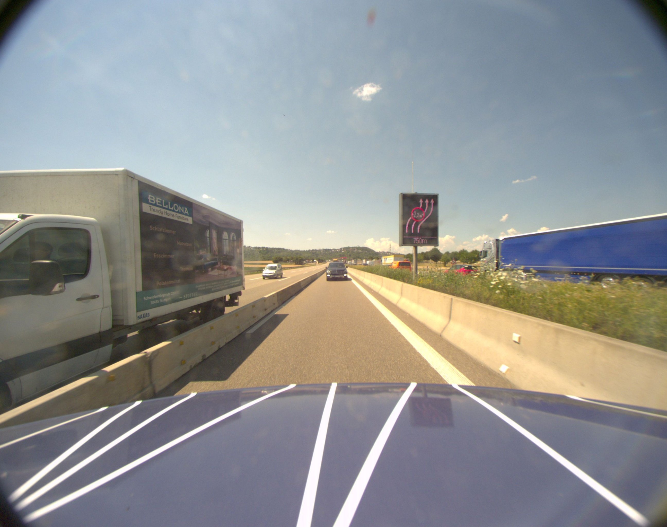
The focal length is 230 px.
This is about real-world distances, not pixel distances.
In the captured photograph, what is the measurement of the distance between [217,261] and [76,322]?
3184 millimetres

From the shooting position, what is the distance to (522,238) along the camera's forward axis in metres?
18.2

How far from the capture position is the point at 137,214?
3.55m

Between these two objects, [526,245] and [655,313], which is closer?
[655,313]

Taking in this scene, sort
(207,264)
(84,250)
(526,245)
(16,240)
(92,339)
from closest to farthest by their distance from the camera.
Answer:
(16,240), (92,339), (84,250), (207,264), (526,245)

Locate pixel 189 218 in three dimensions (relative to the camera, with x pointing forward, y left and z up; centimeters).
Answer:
(484, 300, 98)

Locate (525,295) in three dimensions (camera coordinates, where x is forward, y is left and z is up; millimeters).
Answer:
(4748, -3857, -595)

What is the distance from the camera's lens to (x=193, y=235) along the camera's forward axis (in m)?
4.90

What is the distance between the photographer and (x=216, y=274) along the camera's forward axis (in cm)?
585

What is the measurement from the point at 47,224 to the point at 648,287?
20399mm

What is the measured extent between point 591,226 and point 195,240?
64.1 feet

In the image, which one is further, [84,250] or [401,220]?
[401,220]

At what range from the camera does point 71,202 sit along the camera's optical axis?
3476 mm

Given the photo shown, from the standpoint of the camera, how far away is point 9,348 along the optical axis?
7.30ft

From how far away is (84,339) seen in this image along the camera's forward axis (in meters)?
2.88

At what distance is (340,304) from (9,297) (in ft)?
26.4

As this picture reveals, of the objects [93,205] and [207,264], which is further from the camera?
[207,264]

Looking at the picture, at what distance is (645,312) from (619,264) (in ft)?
45.3

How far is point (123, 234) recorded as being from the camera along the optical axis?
346 cm

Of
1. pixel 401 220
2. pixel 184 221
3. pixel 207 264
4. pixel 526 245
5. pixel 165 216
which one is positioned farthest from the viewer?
pixel 526 245

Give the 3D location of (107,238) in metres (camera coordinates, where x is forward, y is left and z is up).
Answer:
(3.35, 3.26, 0.39)

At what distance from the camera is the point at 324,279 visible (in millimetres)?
23964

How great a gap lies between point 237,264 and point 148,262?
329 cm
